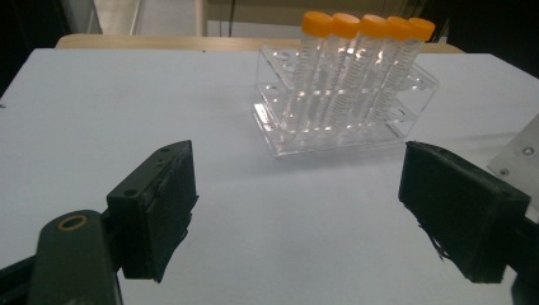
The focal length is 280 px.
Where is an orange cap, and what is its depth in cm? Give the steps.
Location: (317, 20)
Endpoints: (303, 20), (331, 27)
Size in the image = sqrt((331 - 303)^2 + (27 - 20)^2) = 29 px
Actual size ≈ 2.0 cm
Distance from the camera = focal length * actual size / size in the image = 280 * 2.0 / 29 = 19.3 cm
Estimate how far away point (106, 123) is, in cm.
25.1
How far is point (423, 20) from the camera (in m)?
0.22
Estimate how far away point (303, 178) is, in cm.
23.9
